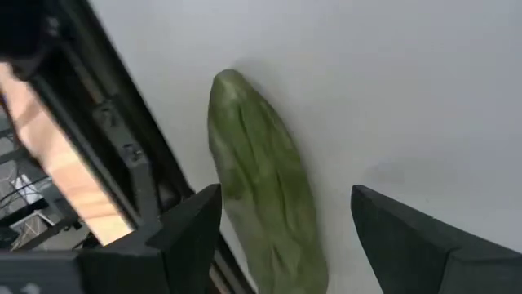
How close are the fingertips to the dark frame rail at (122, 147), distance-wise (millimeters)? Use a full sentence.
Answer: Right now, the dark frame rail at (122, 147) is 104 mm from the gripper tips.
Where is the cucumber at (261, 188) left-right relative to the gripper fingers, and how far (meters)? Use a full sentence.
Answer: The horizontal offset in the image from the tool tip to the cucumber at (261, 188) is 0.01 m left.
